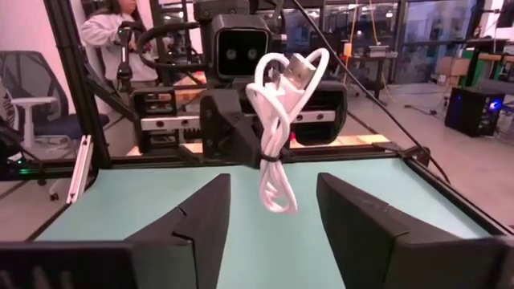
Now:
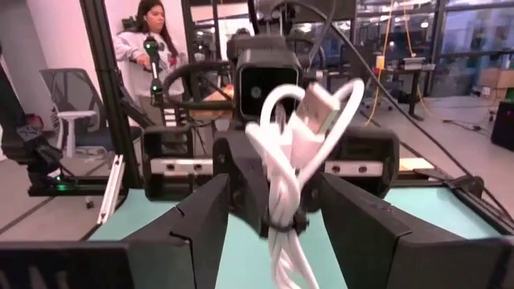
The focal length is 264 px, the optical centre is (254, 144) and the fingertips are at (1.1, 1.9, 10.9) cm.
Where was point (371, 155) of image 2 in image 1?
[326, 105]
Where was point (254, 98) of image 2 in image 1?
[229, 59]
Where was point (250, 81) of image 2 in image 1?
[225, 44]
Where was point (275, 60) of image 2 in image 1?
[247, 24]
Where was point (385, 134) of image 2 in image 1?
[339, 87]
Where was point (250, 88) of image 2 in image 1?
[225, 50]
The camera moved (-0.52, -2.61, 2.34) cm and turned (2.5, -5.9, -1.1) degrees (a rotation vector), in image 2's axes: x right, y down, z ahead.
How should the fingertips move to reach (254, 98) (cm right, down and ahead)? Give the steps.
In image 1: (229, 59)
Lens distortion: small
With the camera's turn undone = (229, 59) rotated by (-2.5, 5.9, 1.1) degrees = (258, 72)
Shift in y = 72 - 98 = -26 px
Pixels from centre = 72 - 144 = -72 px
Depth = (focal length * move down - pixels from centre * move ahead) / shift = (264 * (-2.61) - (-72) * 2.34) / (-26) = (-689.04 - (-168.48)) / (-26) = -520.56 / (-26) = 20.0 cm
Right of the camera = (x - centre x) * depth / focal length = (254 - 254) * 20.0 / 264 = 0.0 cm
Down from the camera = (y - centre y) * depth / focal length = (98 - 144) * 20.0 / 264 = -3.5 cm
From the fingertips = (right, down, depth) - fingertips = (0.0, -3.5, 20.0) - (1.1, 1.9, 10.9) = (-1.1, -5.4, 9.1) cm
Between the fingers? no
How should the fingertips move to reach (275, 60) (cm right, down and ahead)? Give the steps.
In image 1: (247, 24)
Lens distortion: small
With the camera's turn undone = (247, 24) rotated by (-2.5, 5.9, 1.1) degrees = (276, 37)
Shift in y = 37 - 60 = -23 px
Pixels from centre = 37 - 144 = -107 px
Depth = (focal length * move down - pixels from centre * move ahead) / shift = (264 * (-2.61) - (-107) * 2.34) / (-23) = (-689.04 - (-250.38)) / (-23) = -438.66 / (-23) = 19.1 cm
Right of the camera = (x - centre x) * depth / focal length = (275 - 254) * 19.1 / 264 = 1.5 cm
Down from the camera = (y - centre y) * depth / focal length = (60 - 144) * 19.1 / 264 = -6.1 cm
From the fingertips = (right, down, depth) - fingertips = (1.5, -6.1, 19.1) - (1.1, 1.9, 10.9) = (0.4, -8.0, 8.2) cm
Between the fingers? no
